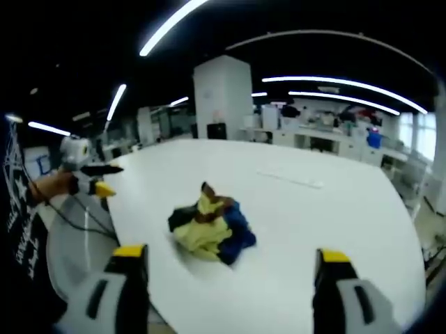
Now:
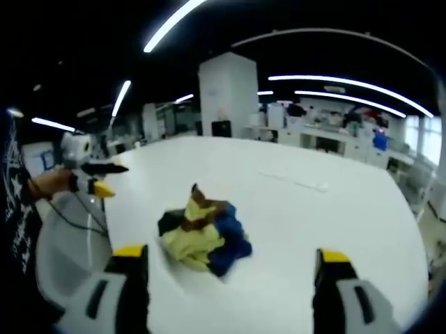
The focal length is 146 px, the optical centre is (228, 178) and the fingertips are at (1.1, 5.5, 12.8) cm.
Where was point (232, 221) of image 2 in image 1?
[237, 214]
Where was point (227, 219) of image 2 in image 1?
[233, 212]
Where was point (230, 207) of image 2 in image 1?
[234, 203]
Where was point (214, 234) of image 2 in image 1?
[223, 226]
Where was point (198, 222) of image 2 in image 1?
[209, 215]
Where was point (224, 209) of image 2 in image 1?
[230, 204]
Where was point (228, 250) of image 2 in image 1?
[235, 240]
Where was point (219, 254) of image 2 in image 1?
[227, 244]
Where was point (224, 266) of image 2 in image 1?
[232, 255]
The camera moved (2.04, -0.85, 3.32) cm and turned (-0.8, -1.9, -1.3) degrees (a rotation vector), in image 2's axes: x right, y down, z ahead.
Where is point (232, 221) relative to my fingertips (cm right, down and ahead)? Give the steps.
In image 1: (237, 214)
Lens distortion: small
Without the rotation = (237, 214) rotated by (0.8, 1.9, 1.3) degrees = (241, 212)
Disparity in x = 241 - 232 = 9 px, too small to triangulate
Depth ~ 26.3 cm
Right of the camera ~ 0.8 cm
Down from the camera ~ 7.9 cm
Offset = (right, down, depth) - fingertips = (0.8, 7.9, 26.3) - (1.1, 5.5, 12.8) = (-0.3, 2.4, 13.5) cm
Would the fingertips close on that exact spot? no
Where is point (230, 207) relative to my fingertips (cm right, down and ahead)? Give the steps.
In image 1: (234, 203)
Lens distortion: small
Without the rotation = (234, 203) rotated by (0.8, 1.9, 1.3) degrees = (238, 201)
Disparity in x = 238 - 230 = 8 px, too small to triangulate
Depth ~ 28.9 cm
Right of the camera = (x - centre x) * depth / focal length = (230 - 228) * 28.9 / 146 = 0.4 cm
Down from the camera = (y - centre y) * depth / focal length = (207 - 178) * 28.9 / 146 = 5.7 cm
Offset = (right, down, depth) - fingertips = (0.4, 5.7, 28.9) - (1.1, 5.5, 12.8) = (-0.7, 0.2, 16.1) cm
Would the fingertips close on that exact spot? no
